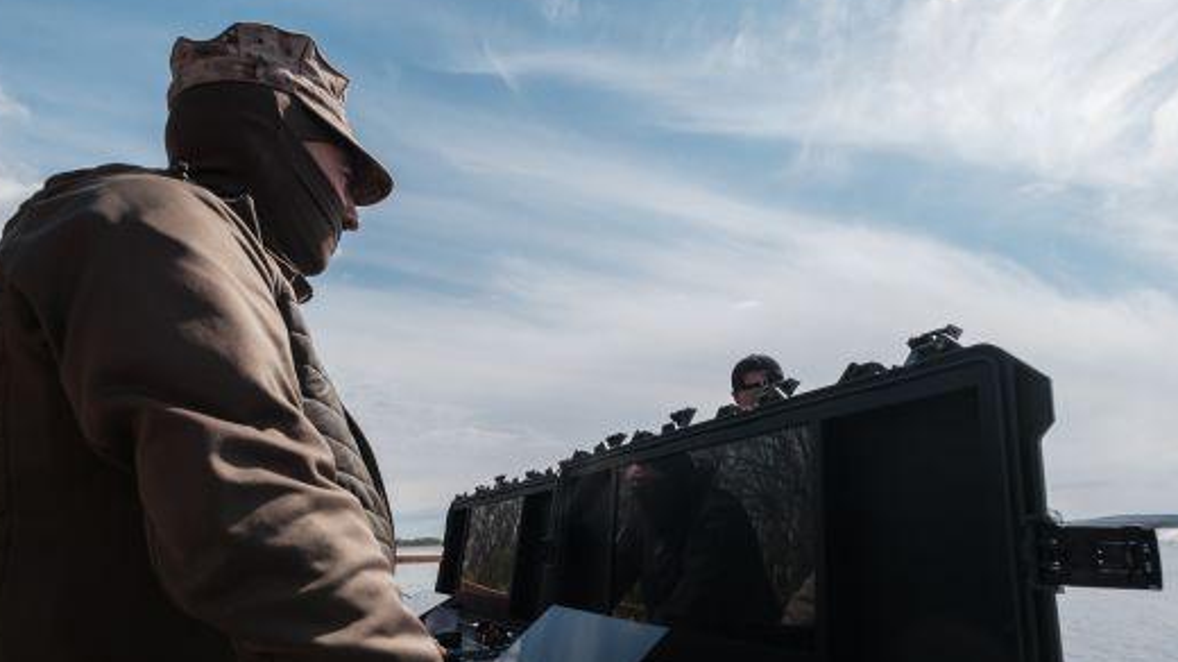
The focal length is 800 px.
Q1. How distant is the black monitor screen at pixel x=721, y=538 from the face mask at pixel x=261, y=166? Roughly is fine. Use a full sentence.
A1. The direct distance between the face mask at pixel x=261, y=166 and the black monitor screen at pixel x=721, y=538 works out to 0.80 m.

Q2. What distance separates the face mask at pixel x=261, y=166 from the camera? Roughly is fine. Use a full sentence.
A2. The face mask at pixel x=261, y=166 appears at a camera distance of 0.92 m.

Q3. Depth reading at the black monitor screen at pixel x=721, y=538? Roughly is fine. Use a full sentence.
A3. Seen from the camera, the black monitor screen at pixel x=721, y=538 lies at a depth of 1.20 m.

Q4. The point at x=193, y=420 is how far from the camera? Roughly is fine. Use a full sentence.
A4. The distance between the lens and the point at x=193, y=420 is 0.59 m.

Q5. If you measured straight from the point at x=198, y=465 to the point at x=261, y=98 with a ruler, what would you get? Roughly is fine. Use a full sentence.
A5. The distance separating the point at x=198, y=465 and the point at x=261, y=98 is roughly 0.54 m.

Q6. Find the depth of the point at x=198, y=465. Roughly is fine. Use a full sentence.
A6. The point at x=198, y=465 sits 0.59 m from the camera.

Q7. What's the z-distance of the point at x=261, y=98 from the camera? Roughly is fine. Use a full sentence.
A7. The camera is separated from the point at x=261, y=98 by 0.93 m.

